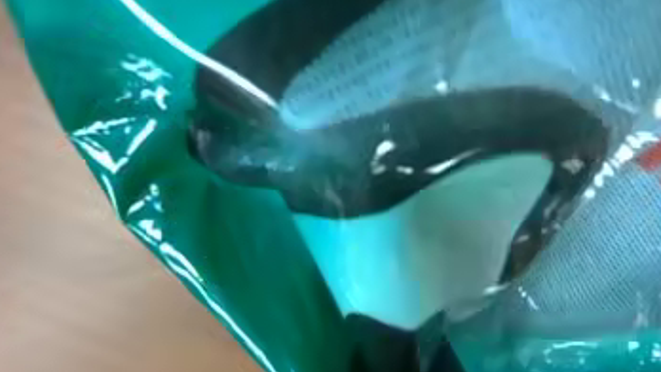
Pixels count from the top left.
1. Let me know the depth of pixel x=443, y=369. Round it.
roughly 8cm
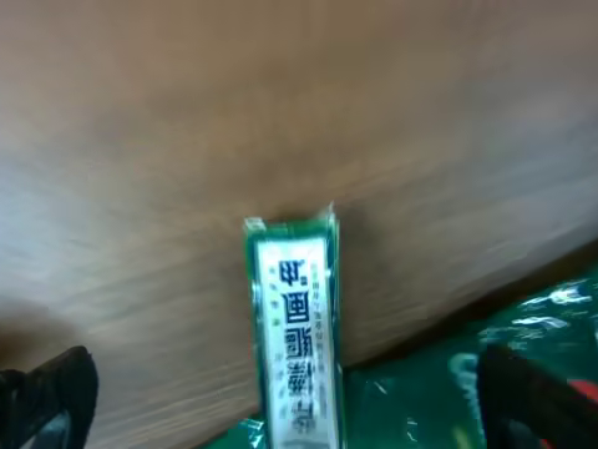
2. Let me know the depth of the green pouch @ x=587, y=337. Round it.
roughly 17cm
